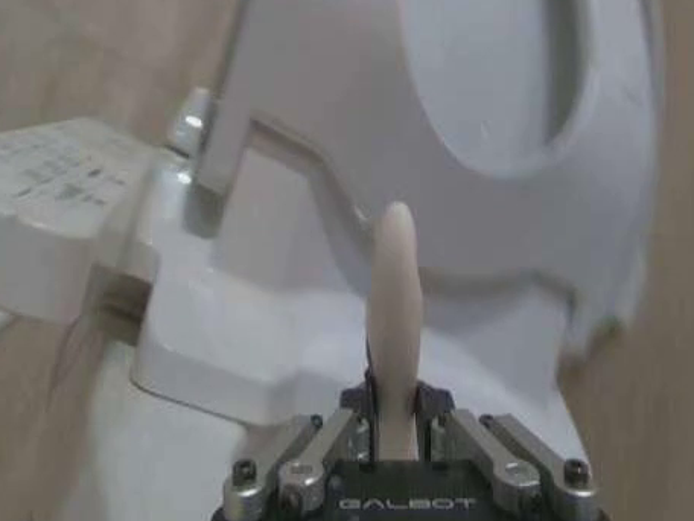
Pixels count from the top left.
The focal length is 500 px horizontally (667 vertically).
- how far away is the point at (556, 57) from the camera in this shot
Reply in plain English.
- Roughly 17.4 inches from the viewpoint.
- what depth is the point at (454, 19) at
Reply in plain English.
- Depth: 17.1 inches.
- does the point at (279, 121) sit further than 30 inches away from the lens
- No.
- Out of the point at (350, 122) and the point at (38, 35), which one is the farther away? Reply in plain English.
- The point at (38, 35) sits farther back.
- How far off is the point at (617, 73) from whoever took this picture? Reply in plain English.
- The point at (617, 73) sits about 16.0 inches away.
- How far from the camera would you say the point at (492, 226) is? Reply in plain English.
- The camera is 15.9 inches from the point at (492, 226).
